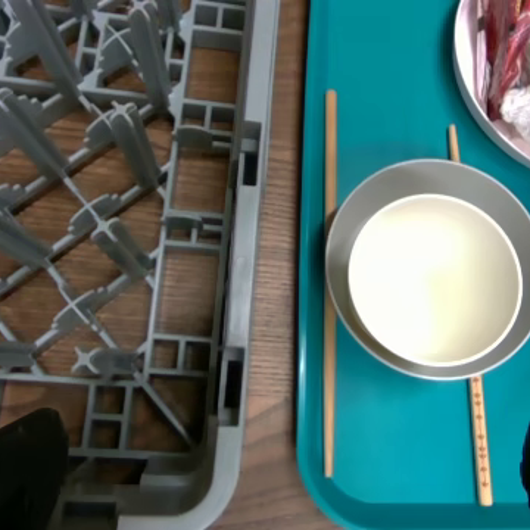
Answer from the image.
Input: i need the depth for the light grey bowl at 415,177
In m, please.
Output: About 0.262 m.
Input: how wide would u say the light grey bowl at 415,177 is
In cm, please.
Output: About 11.8 cm.
